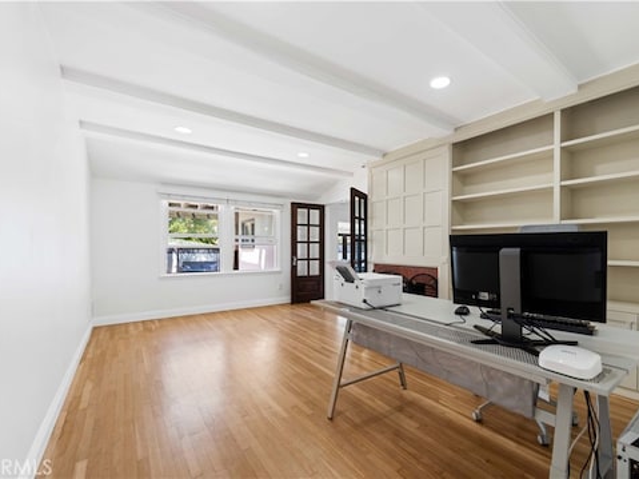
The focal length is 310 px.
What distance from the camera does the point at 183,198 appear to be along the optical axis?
19.1 ft

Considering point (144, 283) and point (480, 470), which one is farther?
point (144, 283)

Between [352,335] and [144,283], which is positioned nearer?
[352,335]

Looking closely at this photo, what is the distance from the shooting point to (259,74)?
2.40 meters

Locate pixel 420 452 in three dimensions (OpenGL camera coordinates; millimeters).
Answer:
(612, -1266, -1777)

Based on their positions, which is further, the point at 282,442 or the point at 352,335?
the point at 352,335

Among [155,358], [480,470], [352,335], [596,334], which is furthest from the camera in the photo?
[155,358]

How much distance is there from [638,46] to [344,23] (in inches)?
82.5

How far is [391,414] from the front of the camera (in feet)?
7.23

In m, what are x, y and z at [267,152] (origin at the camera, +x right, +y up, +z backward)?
(-0.71, 1.25, -4.56)

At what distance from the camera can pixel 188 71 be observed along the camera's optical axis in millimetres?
2525

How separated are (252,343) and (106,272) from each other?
9.36ft

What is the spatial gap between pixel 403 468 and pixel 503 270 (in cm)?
124

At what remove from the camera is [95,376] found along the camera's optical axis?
313cm

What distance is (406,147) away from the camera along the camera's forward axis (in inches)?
164

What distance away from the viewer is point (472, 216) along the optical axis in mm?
3644

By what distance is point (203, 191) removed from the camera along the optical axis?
235 inches

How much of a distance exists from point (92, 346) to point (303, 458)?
11.4ft

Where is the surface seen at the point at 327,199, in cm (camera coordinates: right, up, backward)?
(22, 86, -670)

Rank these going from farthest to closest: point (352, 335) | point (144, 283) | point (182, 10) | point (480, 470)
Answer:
point (144, 283), point (352, 335), point (182, 10), point (480, 470)

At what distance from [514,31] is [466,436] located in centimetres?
256

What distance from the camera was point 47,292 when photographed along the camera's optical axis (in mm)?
2127

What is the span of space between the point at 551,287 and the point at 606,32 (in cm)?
193
